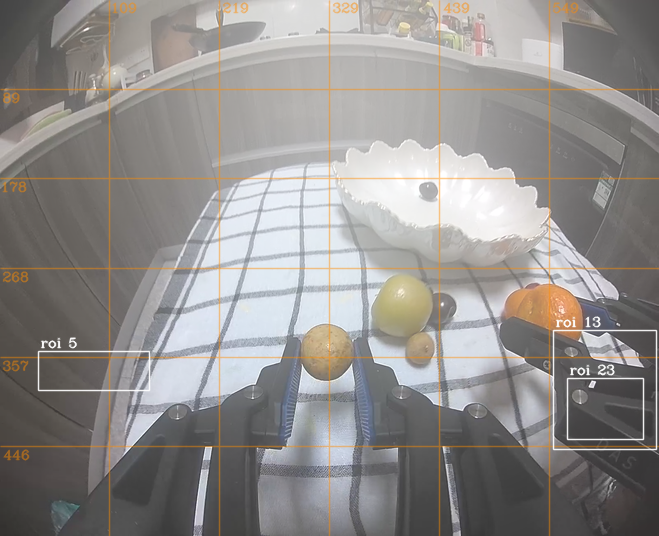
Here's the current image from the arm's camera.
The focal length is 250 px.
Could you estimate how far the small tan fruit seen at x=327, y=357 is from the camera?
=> 4.0 inches
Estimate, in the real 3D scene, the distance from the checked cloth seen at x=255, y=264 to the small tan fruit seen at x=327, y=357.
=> 7.2 inches
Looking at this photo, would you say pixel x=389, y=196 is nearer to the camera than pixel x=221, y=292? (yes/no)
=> no
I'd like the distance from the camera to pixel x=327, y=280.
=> 9.5 inches
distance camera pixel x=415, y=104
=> 26.6 inches
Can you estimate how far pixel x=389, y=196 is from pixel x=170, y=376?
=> 13.6 inches
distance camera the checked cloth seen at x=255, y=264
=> 10.3 inches
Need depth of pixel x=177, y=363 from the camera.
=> 7.0 inches
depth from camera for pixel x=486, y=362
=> 6.5 inches
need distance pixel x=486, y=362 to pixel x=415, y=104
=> 33.7 inches
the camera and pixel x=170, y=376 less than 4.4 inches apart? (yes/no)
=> no
